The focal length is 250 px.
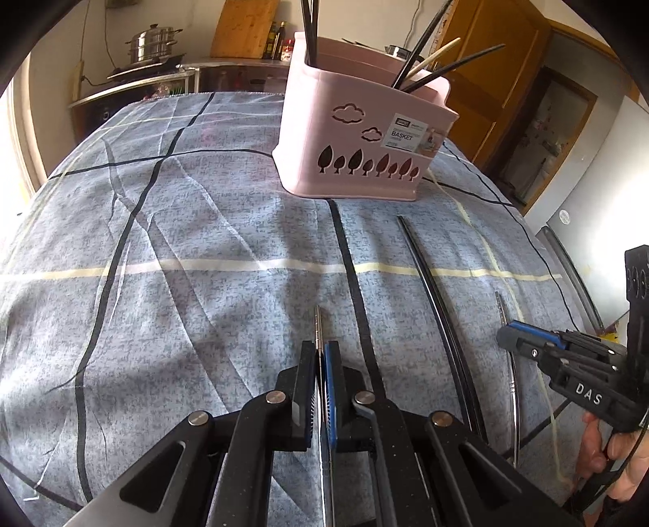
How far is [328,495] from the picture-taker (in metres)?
0.085

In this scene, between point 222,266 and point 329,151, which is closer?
point 222,266

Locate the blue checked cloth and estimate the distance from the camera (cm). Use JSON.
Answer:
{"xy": [183, 244], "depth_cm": 14.4}

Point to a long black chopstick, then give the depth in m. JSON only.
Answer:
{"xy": [426, 275], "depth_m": 0.178}

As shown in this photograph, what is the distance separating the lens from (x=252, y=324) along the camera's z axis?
0.127 meters

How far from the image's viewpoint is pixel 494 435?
11.5 centimetres

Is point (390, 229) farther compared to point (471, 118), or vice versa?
point (471, 118)

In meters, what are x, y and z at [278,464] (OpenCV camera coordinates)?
(-0.019, 0.082, 0.090)

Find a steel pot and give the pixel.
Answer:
(152, 41)

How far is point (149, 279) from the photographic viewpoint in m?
0.124

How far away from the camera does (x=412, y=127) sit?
0.563 ft

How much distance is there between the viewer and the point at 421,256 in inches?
7.44

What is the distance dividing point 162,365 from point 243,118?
0.325 m

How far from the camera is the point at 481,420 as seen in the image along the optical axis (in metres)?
0.120

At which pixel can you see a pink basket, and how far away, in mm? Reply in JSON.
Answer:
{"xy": [364, 121], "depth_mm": 160}

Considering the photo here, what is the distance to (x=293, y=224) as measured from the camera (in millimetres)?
175

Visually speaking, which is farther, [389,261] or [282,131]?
[282,131]

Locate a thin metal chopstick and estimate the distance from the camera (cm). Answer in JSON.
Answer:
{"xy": [317, 323], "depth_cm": 13.6}

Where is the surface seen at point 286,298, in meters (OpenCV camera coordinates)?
(-0.020, 0.008, 0.141)

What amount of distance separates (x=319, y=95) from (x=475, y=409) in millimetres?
235

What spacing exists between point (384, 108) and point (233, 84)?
139.3 cm
